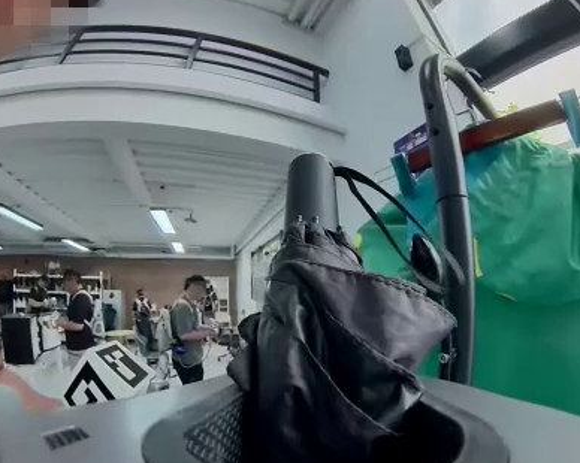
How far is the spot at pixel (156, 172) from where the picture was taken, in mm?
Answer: 2700
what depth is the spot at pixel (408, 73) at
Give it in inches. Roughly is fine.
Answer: 51
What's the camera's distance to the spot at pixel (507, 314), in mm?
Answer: 162
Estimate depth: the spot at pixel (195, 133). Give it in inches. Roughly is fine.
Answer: 65
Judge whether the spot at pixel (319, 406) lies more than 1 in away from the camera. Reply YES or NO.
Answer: YES
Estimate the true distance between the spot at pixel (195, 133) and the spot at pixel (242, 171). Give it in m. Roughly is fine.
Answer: 1.17
